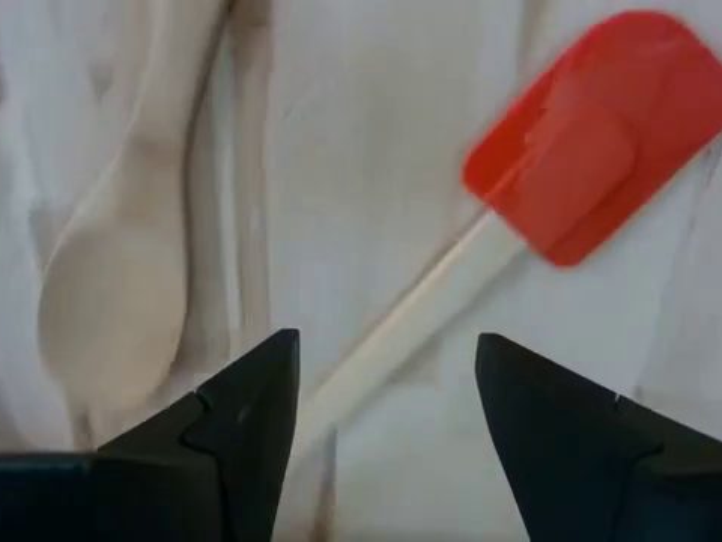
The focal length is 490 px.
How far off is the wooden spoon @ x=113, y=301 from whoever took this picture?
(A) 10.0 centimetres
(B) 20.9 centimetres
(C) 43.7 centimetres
(B)
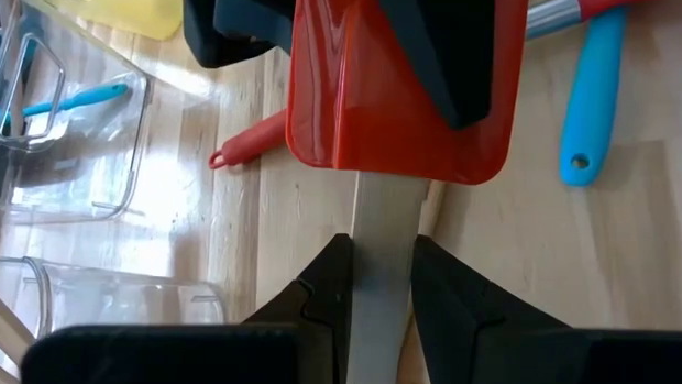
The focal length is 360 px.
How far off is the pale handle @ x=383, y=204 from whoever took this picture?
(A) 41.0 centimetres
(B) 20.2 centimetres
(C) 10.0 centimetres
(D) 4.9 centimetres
(C)
